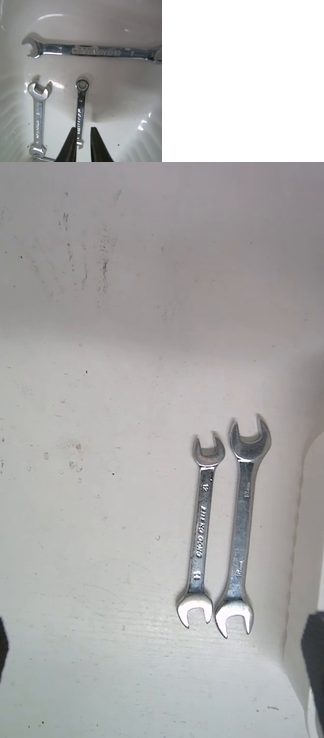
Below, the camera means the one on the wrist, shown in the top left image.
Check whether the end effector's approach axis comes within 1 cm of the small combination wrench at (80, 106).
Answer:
No
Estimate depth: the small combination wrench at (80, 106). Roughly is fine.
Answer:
About 10 cm from the camera.
